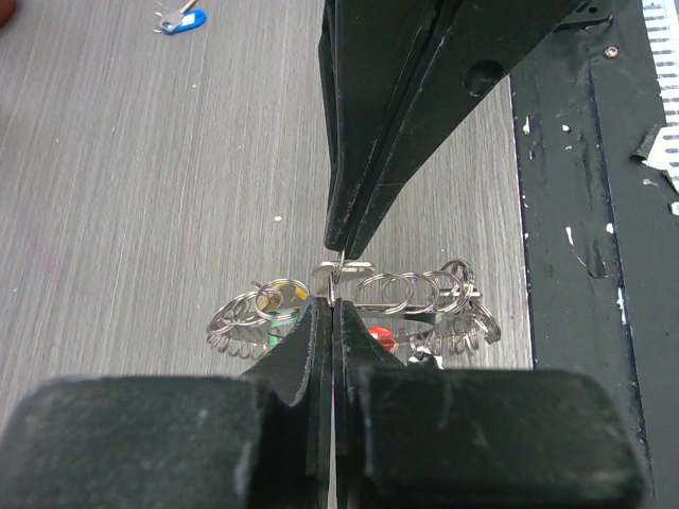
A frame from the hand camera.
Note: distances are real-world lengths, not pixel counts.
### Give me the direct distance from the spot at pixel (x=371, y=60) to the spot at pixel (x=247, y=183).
0.278 meters

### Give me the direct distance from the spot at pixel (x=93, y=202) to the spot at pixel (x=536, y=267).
0.384 meters

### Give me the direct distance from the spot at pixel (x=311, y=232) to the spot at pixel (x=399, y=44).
0.247 meters

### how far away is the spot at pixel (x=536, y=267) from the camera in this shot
0.295 meters

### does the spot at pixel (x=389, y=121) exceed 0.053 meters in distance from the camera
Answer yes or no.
Yes

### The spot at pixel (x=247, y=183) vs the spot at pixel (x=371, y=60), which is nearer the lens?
The spot at pixel (x=371, y=60)

